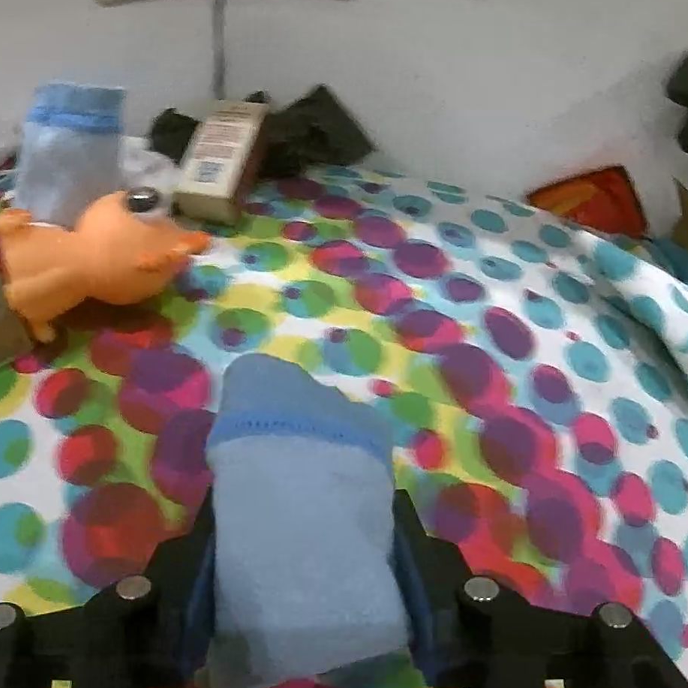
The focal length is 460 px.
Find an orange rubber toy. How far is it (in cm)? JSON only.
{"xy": [124, 249], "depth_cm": 15.1}
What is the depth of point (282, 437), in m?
0.09
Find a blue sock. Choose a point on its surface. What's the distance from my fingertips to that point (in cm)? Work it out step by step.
Where the fingertips would meet: pixel (310, 502), depth: about 12.9 cm
Blue sock: pixel (307, 598), depth: about 7.8 cm
Forward = object depth - fingertip depth = 7.8 - 12.9 = -5.1 cm
Right of the fingertips: about -0.1 cm
Down from the fingertips: about 0.4 cm
Straight-line distance = sqrt(forward^2 + right^2 + down^2) = sqrt((-5.1)^2 + (-0.1)^2 + 0.4^2) = 5.1 cm
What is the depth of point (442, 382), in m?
0.17
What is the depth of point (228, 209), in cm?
20.9
